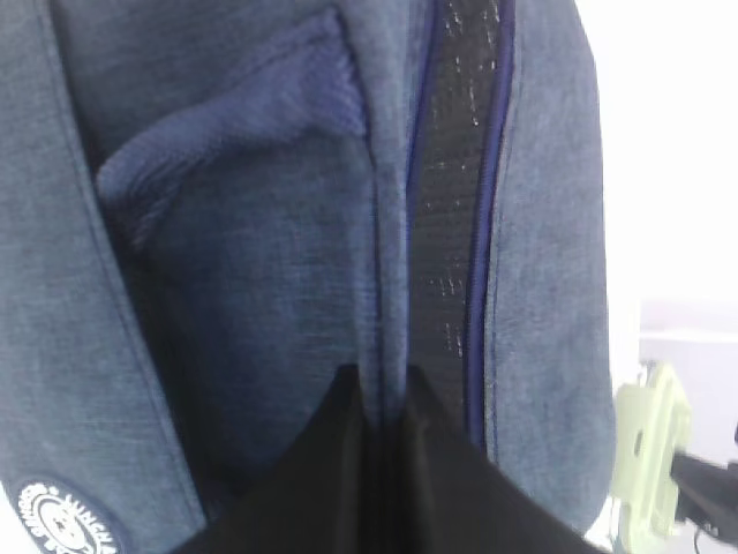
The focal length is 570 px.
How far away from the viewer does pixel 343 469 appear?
0.079 m

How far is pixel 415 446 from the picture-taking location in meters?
0.085

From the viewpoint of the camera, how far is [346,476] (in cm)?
7.9

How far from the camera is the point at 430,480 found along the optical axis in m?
0.076

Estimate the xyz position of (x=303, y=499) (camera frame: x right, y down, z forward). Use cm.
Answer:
(-0.8, 3.0, 7.2)

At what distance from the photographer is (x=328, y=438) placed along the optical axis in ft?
0.287

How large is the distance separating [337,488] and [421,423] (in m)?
0.021

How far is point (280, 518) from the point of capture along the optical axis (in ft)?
0.222

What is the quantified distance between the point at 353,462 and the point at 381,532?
0.017 metres

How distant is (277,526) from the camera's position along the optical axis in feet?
0.216

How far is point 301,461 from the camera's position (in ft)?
0.267

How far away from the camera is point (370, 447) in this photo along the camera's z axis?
0.094m

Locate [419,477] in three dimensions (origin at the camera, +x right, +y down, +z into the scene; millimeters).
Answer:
(7, 30, 77)

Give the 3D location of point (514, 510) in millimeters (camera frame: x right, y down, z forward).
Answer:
(18, 30, 69)
